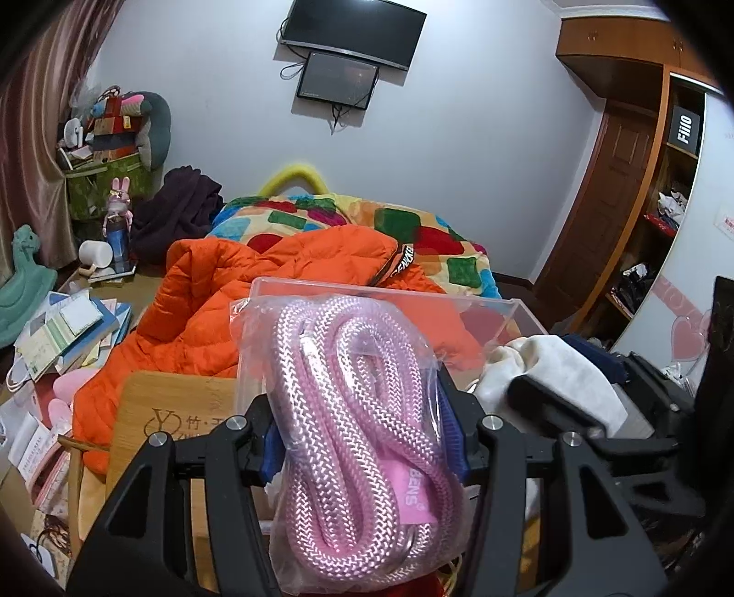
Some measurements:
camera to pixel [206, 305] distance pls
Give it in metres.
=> The camera is 0.271 metres from pixel [206, 305].
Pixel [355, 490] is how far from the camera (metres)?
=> That's 0.072 metres.
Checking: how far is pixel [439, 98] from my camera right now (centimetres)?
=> Roughly 131.3 centimetres from the viewpoint.
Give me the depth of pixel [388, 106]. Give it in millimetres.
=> 1318 millimetres from the camera.
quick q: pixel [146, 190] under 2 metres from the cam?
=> Yes
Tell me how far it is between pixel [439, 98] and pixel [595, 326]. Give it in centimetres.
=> Around 160.8 centimetres.
